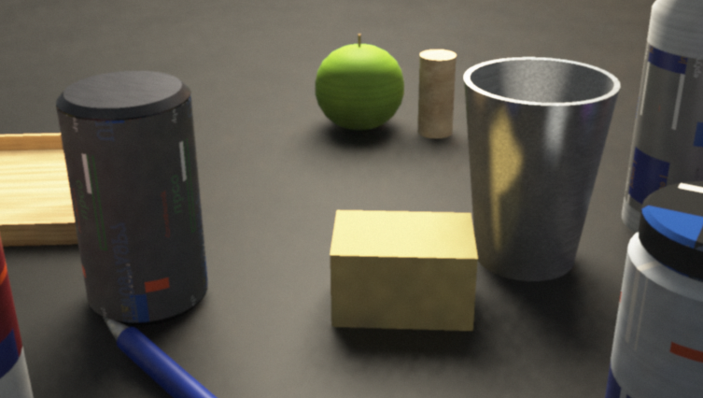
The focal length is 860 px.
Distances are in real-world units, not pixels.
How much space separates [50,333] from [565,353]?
0.869 feet

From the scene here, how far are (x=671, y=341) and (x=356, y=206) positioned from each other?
0.956 ft

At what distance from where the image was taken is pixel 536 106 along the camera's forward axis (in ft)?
1.436

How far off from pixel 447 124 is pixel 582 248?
0.638 feet

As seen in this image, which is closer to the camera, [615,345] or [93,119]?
[615,345]

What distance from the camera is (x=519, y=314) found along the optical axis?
0.465 metres

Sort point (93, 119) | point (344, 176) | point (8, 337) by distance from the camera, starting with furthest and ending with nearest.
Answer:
point (344, 176) > point (93, 119) > point (8, 337)

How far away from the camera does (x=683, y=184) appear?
34.8 centimetres

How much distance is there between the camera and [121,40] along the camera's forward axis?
962mm

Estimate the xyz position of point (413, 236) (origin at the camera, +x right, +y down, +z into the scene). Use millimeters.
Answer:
(32, 20, 453)

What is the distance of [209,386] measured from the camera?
410mm

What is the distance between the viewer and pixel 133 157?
41.1 cm

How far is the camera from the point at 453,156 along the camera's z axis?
65.9 centimetres

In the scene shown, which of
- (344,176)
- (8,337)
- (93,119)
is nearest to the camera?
(8,337)

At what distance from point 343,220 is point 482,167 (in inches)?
3.23

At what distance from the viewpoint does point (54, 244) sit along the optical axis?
53.6cm

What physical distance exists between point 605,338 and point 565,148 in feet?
0.327

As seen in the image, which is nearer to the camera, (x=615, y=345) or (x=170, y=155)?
(x=615, y=345)

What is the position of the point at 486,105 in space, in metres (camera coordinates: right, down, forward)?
(0.071, -0.049, 0.454)

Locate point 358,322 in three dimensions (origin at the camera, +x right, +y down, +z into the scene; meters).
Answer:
(0.004, 0.065, 0.453)

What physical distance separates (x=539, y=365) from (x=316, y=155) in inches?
11.42

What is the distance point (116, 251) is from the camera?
1.417 feet
